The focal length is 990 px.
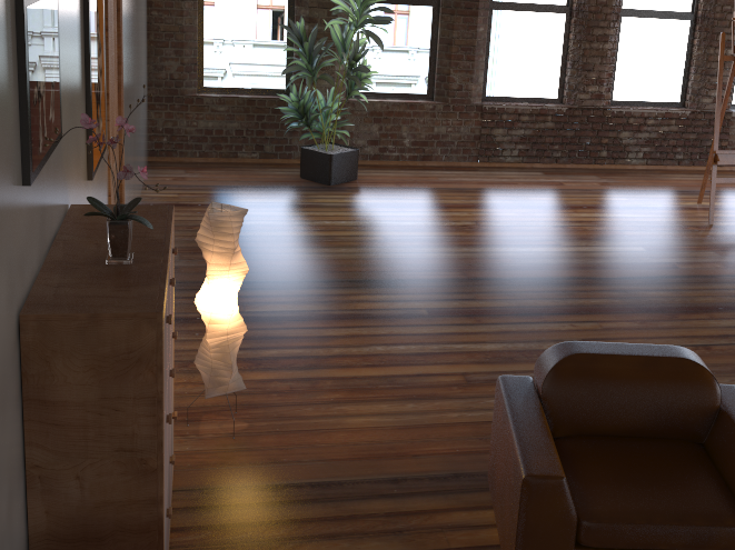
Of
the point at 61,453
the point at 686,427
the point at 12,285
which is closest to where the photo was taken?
the point at 12,285

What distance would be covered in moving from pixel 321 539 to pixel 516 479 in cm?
91

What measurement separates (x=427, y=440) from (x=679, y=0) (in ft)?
24.5

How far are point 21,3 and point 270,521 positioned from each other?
2294 mm

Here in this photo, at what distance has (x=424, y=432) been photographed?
4885 millimetres

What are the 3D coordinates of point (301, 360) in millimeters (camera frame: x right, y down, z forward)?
(-364, 476, 5620)

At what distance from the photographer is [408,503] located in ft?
14.1

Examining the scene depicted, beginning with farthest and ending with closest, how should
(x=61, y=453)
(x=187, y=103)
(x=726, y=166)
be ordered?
1. (x=726, y=166)
2. (x=187, y=103)
3. (x=61, y=453)

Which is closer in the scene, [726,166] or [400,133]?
[400,133]

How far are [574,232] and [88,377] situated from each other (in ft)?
19.4

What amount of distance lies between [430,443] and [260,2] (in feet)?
20.5

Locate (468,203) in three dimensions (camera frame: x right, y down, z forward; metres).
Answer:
(0.93, -0.66, 9.01)

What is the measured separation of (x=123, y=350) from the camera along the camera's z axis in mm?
3012

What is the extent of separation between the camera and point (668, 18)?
10455 millimetres

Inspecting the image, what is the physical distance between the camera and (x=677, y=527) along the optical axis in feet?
11.5

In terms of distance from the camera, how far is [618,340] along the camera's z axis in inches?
240

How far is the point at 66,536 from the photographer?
10.5 feet

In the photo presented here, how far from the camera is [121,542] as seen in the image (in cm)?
323

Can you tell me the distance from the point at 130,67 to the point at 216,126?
104 inches

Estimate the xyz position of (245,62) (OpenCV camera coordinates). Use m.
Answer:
(-1.24, -2.15, 9.94)

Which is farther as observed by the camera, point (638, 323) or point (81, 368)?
point (638, 323)

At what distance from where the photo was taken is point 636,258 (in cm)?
769

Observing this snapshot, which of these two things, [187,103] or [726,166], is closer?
[187,103]
